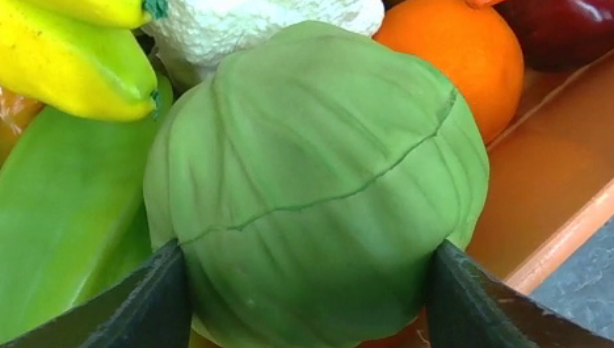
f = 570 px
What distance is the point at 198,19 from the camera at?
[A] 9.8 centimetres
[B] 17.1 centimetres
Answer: B
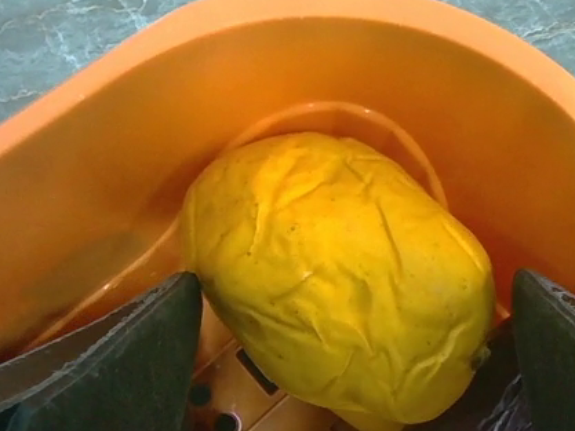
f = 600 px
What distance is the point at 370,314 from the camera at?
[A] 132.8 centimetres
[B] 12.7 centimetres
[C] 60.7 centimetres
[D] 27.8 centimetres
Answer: B
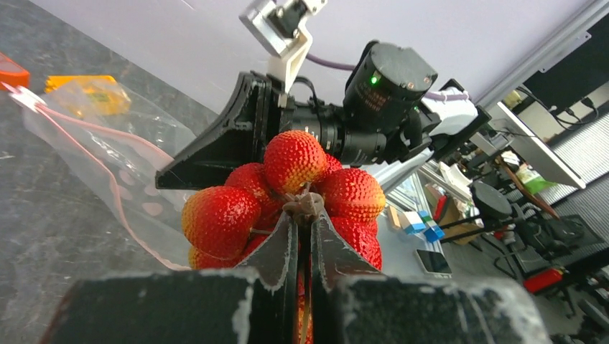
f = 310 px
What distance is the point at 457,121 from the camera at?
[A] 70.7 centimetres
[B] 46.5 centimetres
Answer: B
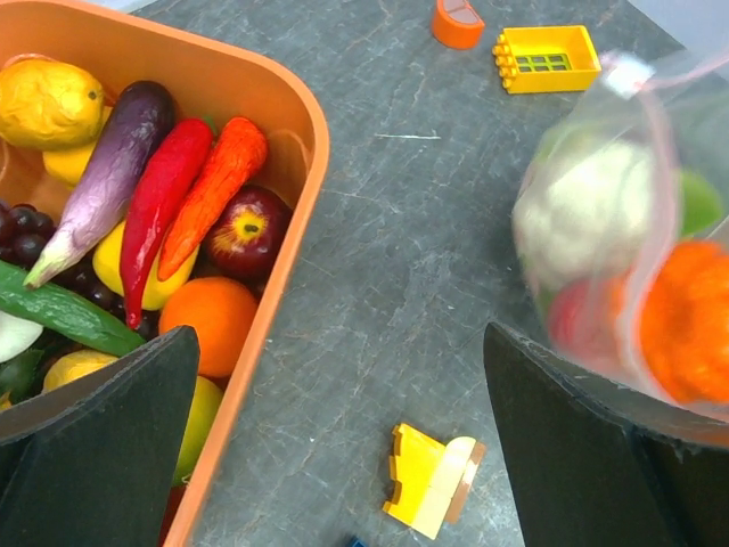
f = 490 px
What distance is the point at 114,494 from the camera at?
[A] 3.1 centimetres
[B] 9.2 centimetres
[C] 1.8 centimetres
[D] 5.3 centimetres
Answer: B
